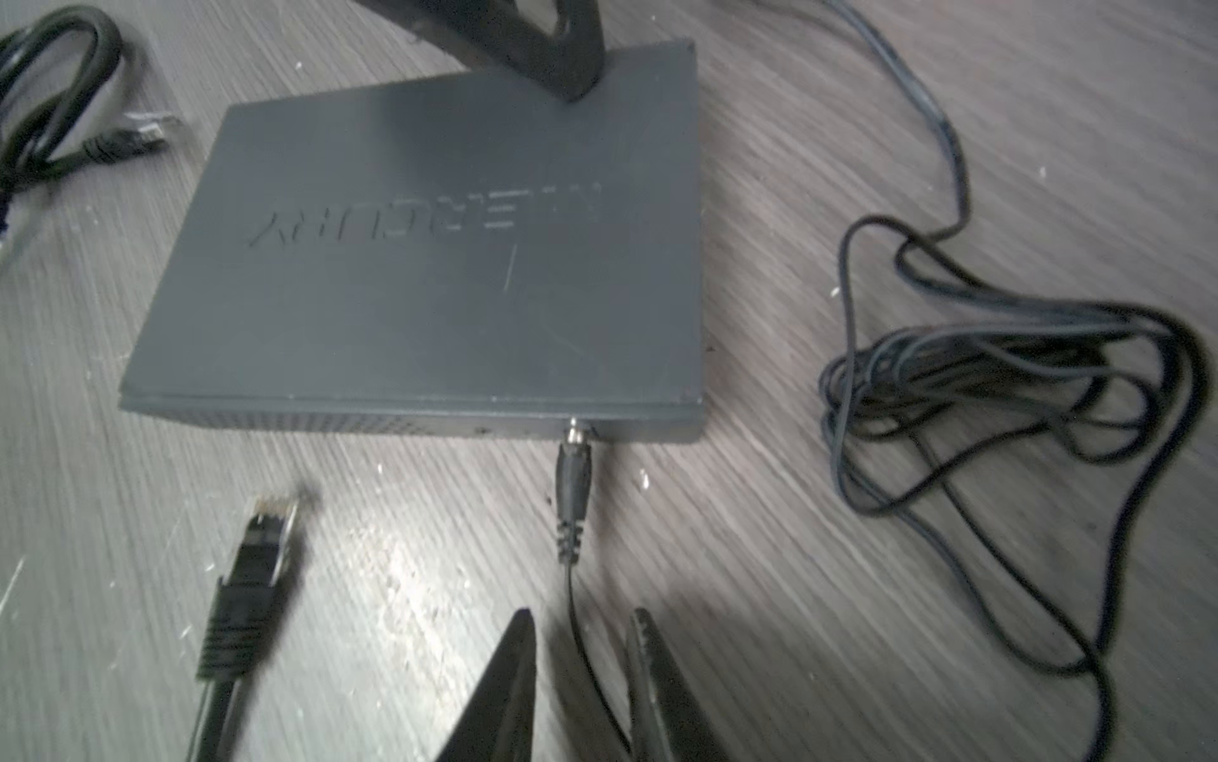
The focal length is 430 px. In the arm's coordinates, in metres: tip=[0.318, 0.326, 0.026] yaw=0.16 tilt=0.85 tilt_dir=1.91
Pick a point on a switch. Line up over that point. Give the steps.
Switch: pixel (429, 264)
Spot straight below the gripper: (588, 622)
Gap right in the image ≈ -0.039 m
Gap up in the image ≈ 0.084 m
Image right, in the arm's axes = (cos(yaw), sin(yaw)) = (cos(0.16), sin(0.16)) = (0.987, 0.159)
Image up, in the arm's axes = (-sin(yaw), cos(yaw)) = (-0.159, 0.987)
Move = gap right × image right + gap up × image up = -0.039 × (0.987, 0.159) + 0.084 × (-0.159, 0.987) = (-0.052, 0.077) m
Goal = tip + move = (0.318, 0.326) + (-0.052, 0.077) = (0.266, 0.403) m
Distance to move = √((-0.052)² + 0.077²) = 0.093 m
Lined up already (within 0.02 m)? 0.093 ≥ 0.02, so no
